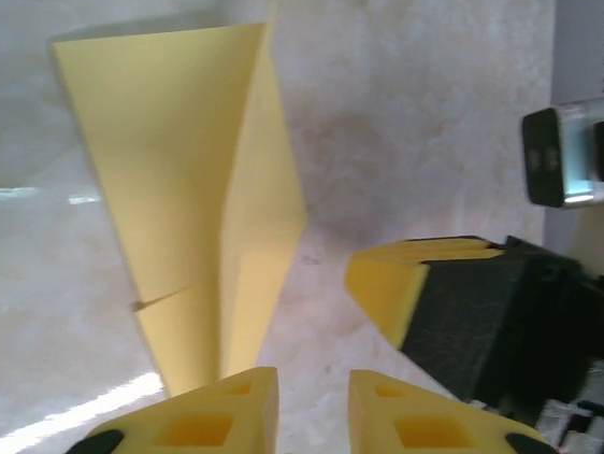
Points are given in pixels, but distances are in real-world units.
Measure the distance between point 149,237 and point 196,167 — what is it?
0.114ft

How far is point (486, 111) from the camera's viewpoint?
38.0cm

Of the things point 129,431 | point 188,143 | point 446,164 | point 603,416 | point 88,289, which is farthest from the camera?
point 446,164

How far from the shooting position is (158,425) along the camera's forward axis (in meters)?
0.065

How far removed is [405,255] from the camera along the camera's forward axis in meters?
0.161

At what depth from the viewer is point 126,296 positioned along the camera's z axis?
0.533 ft

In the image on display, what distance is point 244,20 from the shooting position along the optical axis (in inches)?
7.46

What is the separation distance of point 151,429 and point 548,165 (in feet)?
0.536

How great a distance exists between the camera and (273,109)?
8.08 inches

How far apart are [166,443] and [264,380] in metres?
0.022

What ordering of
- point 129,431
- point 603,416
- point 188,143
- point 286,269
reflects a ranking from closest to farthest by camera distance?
point 129,431
point 603,416
point 188,143
point 286,269

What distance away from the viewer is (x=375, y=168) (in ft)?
0.879

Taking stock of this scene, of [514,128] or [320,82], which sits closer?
[320,82]

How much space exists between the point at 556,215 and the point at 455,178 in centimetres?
35.7

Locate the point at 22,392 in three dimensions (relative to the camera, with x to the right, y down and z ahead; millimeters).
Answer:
(-93, 55, 140)

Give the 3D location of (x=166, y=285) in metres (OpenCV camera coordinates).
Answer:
(-0.055, 0.024, 0.174)

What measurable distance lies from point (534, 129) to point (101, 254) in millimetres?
176

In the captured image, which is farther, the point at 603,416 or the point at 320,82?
the point at 320,82

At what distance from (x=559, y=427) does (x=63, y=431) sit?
169mm

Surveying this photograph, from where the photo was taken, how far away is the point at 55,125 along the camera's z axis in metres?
0.141

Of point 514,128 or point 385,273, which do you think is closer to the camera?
point 385,273

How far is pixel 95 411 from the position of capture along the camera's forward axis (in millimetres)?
157

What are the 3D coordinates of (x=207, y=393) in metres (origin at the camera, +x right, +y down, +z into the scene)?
(-0.017, 0.030, 0.076)
